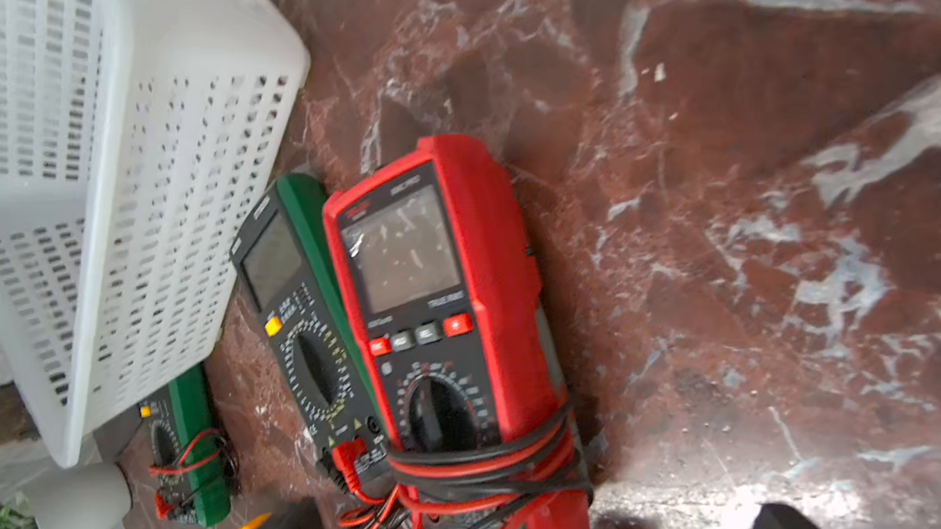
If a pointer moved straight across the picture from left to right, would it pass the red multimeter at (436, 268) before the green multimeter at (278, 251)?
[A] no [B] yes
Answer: A
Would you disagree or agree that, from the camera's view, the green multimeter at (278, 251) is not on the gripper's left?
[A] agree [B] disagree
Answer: B
